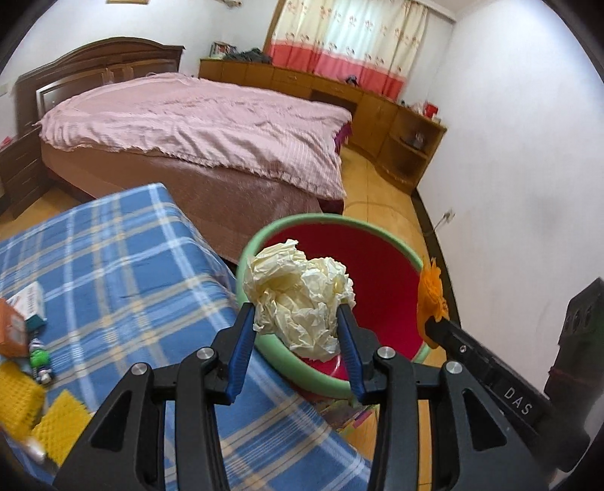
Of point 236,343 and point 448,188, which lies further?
point 448,188

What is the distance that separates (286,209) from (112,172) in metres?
0.743

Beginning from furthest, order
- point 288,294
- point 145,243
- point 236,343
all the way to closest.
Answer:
point 145,243, point 288,294, point 236,343

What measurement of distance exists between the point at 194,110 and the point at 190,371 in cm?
122.5

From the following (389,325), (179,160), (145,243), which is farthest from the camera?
(179,160)

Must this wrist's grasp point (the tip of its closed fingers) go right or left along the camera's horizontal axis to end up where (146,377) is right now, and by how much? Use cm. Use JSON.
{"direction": "left", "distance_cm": 5.0}

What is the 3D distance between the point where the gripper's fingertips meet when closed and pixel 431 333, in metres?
0.102

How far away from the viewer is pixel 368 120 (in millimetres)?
2335

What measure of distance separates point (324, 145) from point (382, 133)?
204.7 centimetres

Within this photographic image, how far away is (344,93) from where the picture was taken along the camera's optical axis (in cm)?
229.1

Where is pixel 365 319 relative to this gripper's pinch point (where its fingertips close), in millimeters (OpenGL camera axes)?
(118, -89, -258)

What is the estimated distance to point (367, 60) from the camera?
2131 mm

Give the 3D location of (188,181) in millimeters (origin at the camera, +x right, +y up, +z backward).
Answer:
(-344, 213, -640)

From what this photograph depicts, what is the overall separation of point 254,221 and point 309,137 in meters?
0.348

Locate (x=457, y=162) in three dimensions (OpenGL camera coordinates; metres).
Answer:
(1.174, 0.648, -1.346)

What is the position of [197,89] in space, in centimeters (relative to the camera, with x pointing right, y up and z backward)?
(-82.7, 130.6, -142.0)

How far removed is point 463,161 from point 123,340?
1.871 meters

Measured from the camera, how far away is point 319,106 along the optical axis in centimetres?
157.3

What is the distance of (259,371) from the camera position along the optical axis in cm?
17.6

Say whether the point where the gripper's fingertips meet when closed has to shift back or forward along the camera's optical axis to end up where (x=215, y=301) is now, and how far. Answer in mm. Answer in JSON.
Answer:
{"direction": "forward", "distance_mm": 84}

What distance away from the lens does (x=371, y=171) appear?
7.495 feet

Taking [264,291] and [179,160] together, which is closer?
[264,291]

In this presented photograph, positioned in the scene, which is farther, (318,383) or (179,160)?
(179,160)

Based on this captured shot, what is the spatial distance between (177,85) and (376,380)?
232.1cm

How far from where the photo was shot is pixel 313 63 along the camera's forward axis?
89.98 inches

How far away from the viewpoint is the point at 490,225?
2.916 ft

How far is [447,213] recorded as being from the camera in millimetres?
1362
